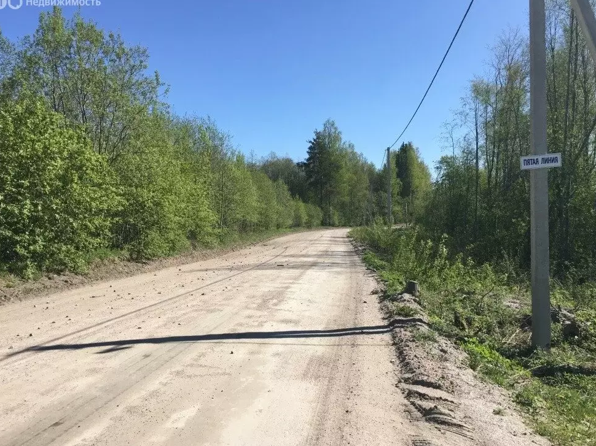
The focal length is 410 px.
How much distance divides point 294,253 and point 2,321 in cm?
1734

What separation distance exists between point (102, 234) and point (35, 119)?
4.48 meters

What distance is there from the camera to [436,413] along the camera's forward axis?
4.11 metres

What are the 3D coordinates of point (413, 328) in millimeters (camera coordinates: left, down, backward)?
(-2072, 1890, -7264)

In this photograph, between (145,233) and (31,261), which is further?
(145,233)

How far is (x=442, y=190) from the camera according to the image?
33250 millimetres

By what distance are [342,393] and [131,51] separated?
1875 cm

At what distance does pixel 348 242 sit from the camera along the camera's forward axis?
3667 cm

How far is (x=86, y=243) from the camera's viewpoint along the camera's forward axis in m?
13.4

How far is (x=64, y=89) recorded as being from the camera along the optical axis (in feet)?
56.0

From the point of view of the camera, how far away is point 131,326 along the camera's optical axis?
24.3 feet

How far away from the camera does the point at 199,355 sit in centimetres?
587

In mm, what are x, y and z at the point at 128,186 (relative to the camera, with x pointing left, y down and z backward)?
(7322, -1594, -17734)

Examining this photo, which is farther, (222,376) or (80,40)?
(80,40)

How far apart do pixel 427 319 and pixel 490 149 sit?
25.6 meters

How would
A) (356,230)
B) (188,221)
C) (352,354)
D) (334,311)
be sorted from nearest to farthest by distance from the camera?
(352,354) → (334,311) → (188,221) → (356,230)

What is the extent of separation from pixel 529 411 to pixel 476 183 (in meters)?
26.0

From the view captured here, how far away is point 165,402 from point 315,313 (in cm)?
481

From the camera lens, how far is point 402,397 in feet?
15.1

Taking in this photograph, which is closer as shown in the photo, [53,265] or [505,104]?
[53,265]

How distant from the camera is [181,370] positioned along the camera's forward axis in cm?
527

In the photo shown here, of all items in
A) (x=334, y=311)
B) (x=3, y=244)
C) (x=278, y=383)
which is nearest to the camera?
(x=278, y=383)

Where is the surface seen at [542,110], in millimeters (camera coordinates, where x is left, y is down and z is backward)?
(-3809, -1748, -6318)
